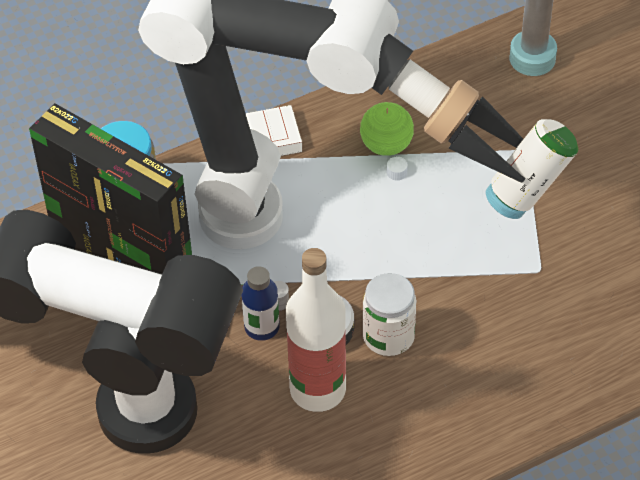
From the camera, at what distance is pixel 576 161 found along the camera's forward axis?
2.783 metres

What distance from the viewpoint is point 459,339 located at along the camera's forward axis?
2.602 m

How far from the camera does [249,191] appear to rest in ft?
8.515

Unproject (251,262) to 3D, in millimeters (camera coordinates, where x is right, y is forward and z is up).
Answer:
(-97, 2681, -32)

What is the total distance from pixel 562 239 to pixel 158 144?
1.278 meters

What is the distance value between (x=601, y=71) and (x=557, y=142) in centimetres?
54.3

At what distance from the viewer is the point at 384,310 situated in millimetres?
2503

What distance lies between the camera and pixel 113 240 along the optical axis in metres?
2.545

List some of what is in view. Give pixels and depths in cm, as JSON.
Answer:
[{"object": "cap", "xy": [397, 168], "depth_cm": 275.4}]

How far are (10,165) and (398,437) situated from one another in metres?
1.485

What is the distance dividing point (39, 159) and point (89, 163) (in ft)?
0.363

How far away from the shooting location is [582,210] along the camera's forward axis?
2730 mm

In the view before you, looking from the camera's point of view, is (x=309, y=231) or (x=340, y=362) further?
(x=309, y=231)

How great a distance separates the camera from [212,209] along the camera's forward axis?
2647mm

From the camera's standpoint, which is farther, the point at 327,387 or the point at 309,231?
the point at 309,231

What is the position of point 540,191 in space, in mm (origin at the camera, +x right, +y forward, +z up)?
(282, 2419, 62)

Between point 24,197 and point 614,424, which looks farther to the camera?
point 24,197

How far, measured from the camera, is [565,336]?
2.602 m
